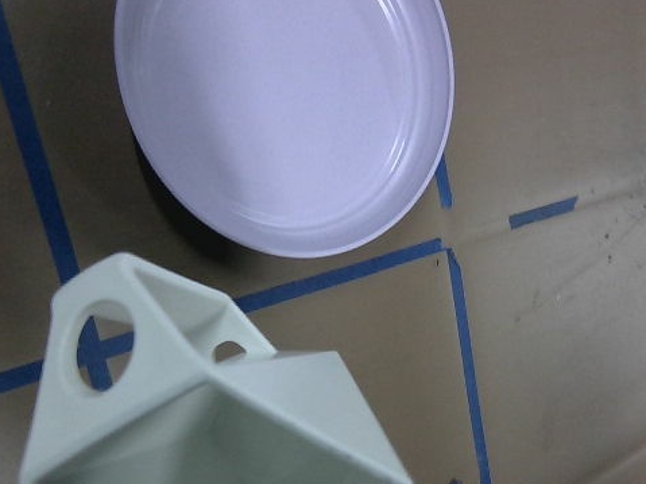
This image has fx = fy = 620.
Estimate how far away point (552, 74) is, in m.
0.46
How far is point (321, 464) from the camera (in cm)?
20.3
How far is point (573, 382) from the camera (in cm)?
51.6
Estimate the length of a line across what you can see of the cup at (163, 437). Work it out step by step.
Real span ~ 10.2 cm
Opposite edges: (28, 437), (386, 437)
Span in the image = 386 - 28 = 358 px
